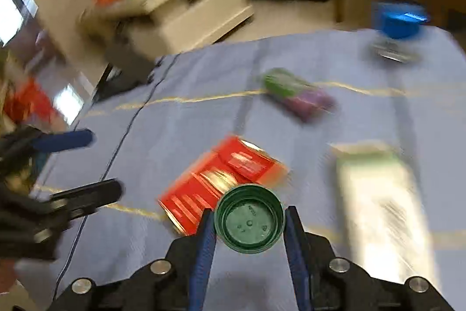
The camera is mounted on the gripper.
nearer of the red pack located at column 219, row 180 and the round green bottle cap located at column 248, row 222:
round green bottle cap
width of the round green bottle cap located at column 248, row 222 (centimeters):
3.0
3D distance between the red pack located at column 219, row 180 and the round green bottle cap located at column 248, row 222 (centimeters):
10.6
